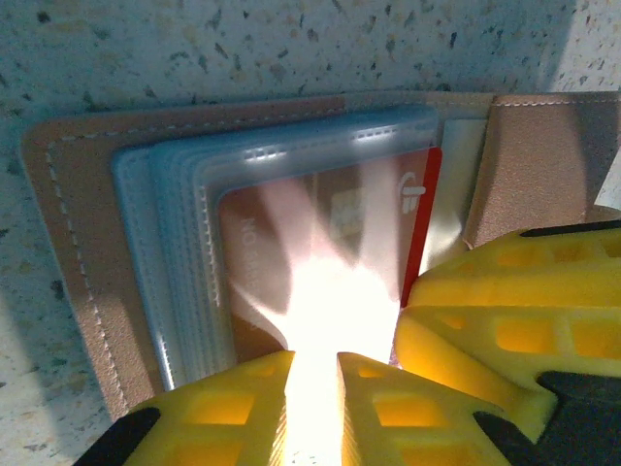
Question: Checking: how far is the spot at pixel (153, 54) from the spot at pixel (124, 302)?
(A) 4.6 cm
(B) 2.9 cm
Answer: (A)

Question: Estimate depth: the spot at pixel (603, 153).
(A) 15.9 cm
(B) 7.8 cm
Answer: (A)

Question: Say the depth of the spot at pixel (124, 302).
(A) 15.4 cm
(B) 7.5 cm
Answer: (B)

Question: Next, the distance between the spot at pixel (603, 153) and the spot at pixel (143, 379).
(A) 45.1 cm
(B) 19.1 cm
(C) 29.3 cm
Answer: (B)

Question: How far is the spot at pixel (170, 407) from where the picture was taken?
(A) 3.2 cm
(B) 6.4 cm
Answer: (B)

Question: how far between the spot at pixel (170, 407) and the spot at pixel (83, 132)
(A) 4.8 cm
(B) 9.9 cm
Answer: (A)

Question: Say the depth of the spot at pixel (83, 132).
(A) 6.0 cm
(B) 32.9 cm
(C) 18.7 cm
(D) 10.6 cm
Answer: (A)

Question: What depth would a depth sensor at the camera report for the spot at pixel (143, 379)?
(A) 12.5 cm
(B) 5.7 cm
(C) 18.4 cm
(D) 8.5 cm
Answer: (D)

